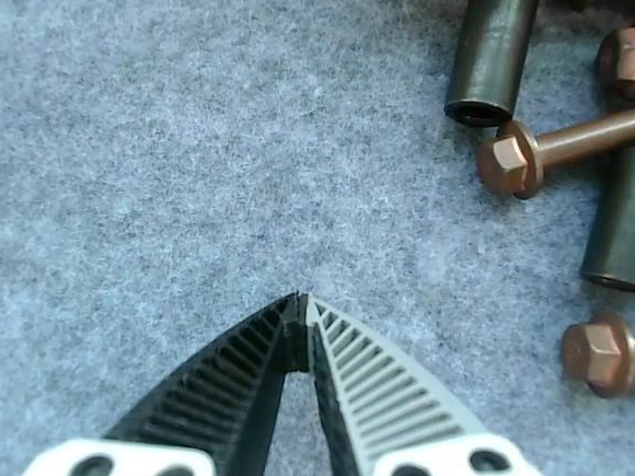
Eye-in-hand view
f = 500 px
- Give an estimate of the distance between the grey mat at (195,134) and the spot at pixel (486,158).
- 73 mm.
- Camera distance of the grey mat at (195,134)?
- 128 mm.
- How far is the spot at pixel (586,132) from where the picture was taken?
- 115 mm.
